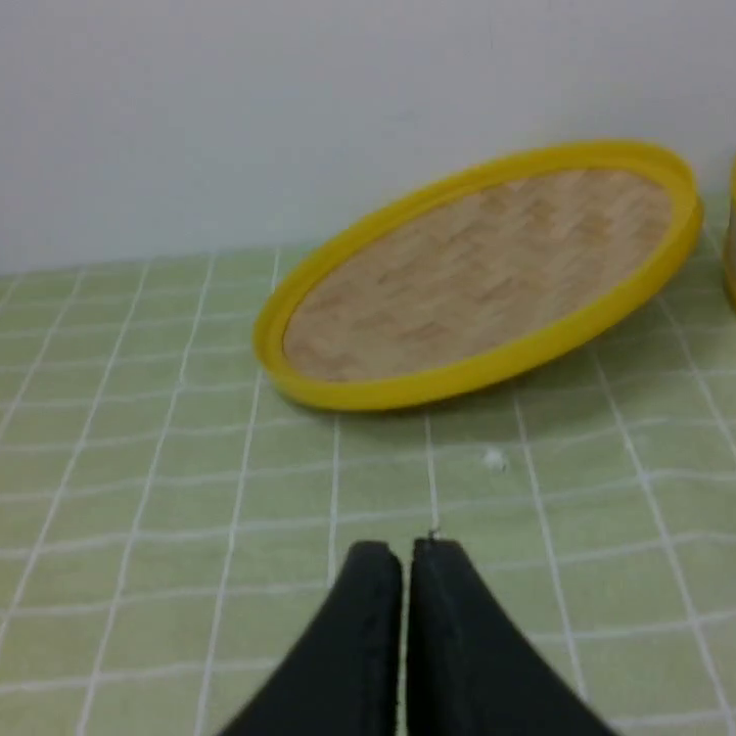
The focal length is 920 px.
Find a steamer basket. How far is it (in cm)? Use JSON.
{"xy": [474, 279], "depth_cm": 56.0}
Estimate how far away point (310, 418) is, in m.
0.501
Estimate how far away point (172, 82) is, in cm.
60.0
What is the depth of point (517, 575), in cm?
39.2
